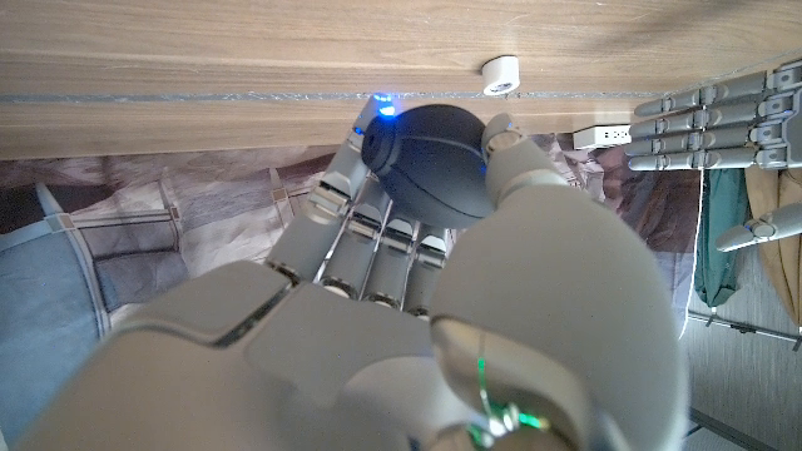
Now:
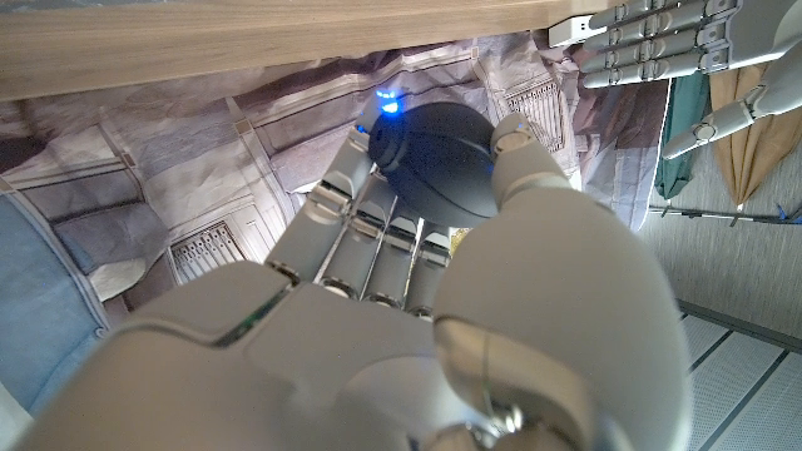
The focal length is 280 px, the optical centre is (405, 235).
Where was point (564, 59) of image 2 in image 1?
[589, 160]
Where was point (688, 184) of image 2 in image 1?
[735, 294]
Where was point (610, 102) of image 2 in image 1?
[639, 203]
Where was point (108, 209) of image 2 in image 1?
[145, 254]
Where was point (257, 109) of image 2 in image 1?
[295, 181]
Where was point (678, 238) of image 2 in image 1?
[729, 354]
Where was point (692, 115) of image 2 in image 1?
[733, 222]
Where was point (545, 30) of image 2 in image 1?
[570, 134]
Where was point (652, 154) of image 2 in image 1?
[687, 260]
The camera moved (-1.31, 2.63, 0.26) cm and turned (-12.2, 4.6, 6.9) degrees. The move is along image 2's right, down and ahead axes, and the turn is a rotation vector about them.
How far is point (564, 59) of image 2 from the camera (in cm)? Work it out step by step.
In image 1: (589, 160)
Lens distortion: small, but non-square pixels can throw off triangulation
Depth by eye ≈ 79.3 cm
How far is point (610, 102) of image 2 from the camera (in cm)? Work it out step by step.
In image 1: (639, 203)
Lens distortion: small, but non-square pixels can throw off triangulation
Depth by eye ≈ 90.8 cm
